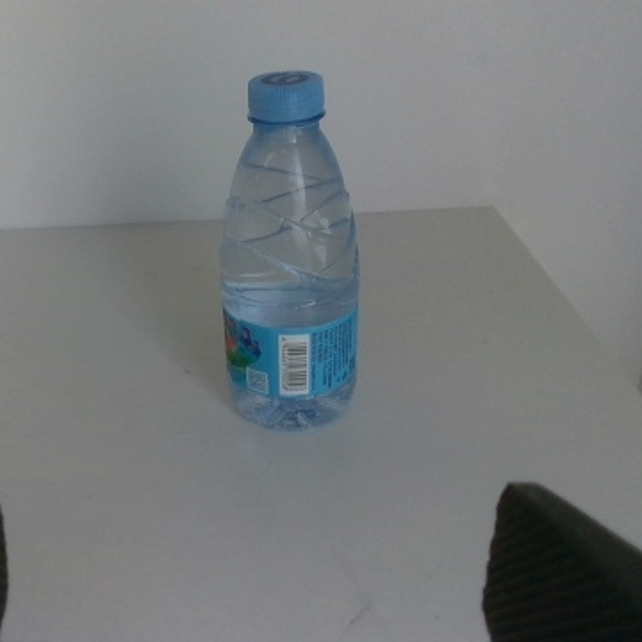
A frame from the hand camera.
[request] How deep is the blue cap at (x=284, y=91) relative to the fingertips, in the gripper's pointing direction in centimetres? Answer in JSON.
[reply] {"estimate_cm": 23.2}
[request] For alignment with the bottle at (x=288, y=252), would you move the gripper left or right? Answer in JSON.
[reply] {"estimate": "right"}
[request] Gripper-to-blue cap at (x=284, y=91) alignment offset, please. Report lengths in centimetres. Answer in JSON. Count left and down as positive.
[reply] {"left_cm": -2.3, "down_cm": -4.5}
[request] How far is it, along the gripper's heading, from the fingertips to the bottle at (x=288, y=252) in centimetres? Answer in JSON.
[reply] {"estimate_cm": 24.1}
